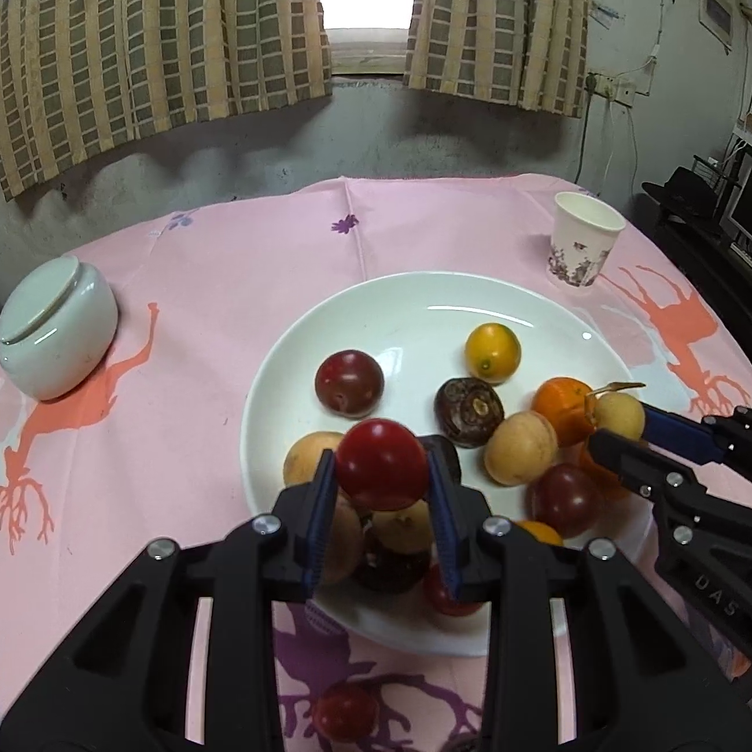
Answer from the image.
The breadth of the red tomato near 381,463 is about 1 inch.
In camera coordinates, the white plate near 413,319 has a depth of 10 inches.
